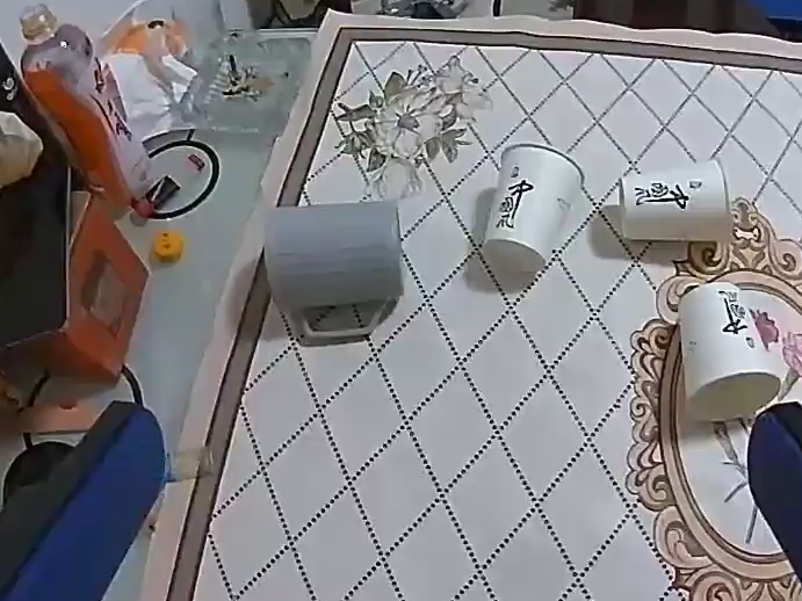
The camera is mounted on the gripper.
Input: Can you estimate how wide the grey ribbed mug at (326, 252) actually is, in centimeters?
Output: 10.4 cm
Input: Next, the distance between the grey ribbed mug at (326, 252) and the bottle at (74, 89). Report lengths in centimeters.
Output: 26.5 cm
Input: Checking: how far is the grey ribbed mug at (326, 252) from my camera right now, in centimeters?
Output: 53.5 cm
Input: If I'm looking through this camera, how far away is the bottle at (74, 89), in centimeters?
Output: 54.8 cm
